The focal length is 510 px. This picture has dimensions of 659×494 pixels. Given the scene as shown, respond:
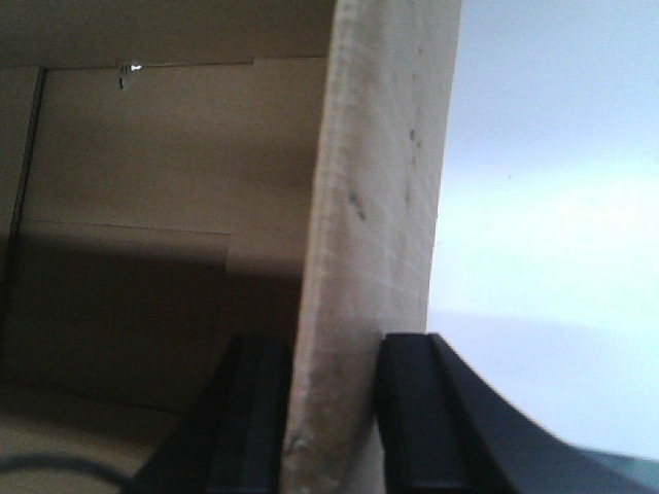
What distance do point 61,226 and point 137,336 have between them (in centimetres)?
11.7

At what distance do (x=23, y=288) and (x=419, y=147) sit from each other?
386 mm

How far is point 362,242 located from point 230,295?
281 mm

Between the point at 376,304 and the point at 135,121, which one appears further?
the point at 135,121

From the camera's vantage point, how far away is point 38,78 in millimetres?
436

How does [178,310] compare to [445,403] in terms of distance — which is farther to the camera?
[178,310]

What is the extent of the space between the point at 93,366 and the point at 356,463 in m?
0.340

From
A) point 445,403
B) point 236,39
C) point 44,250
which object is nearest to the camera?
point 445,403

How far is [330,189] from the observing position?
7.9cm

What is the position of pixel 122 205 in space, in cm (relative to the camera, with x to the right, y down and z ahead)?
(-16.1, -1.9, 39.7)

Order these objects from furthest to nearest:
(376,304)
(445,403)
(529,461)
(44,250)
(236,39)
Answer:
(44,250), (236,39), (376,304), (445,403), (529,461)

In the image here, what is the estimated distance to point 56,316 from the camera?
399 millimetres

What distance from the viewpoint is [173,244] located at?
37.5 centimetres

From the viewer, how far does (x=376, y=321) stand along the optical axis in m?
0.105

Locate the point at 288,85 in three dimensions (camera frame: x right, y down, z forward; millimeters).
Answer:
(-29, -104, 369)

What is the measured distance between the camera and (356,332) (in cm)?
9.0

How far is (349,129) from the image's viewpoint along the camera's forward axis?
8.1cm

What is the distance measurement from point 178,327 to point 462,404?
317mm

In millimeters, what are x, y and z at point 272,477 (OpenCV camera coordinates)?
(-8, 34, 70)

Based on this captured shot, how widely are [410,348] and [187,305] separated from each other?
0.967 ft

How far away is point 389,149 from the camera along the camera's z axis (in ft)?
0.357

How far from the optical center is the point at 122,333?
377mm

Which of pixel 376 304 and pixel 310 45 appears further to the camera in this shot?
pixel 310 45
